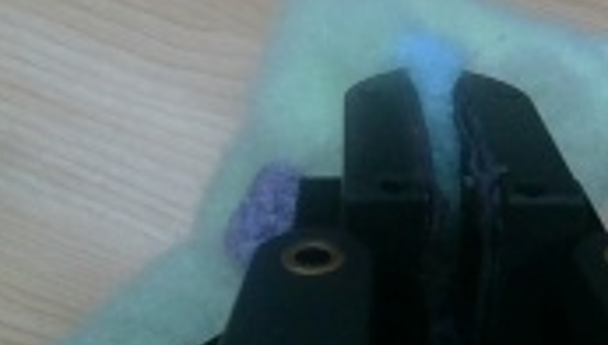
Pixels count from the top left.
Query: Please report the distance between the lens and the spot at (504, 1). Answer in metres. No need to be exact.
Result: About 0.28 m.
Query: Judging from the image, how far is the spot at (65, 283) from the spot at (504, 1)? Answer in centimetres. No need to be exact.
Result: About 18 cm.
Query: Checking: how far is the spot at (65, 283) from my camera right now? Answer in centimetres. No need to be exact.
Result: About 22 cm.
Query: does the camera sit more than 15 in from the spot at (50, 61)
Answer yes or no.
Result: No.
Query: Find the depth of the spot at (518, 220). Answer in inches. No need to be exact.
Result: About 3 in.
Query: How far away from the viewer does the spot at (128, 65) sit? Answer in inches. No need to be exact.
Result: About 10 in.
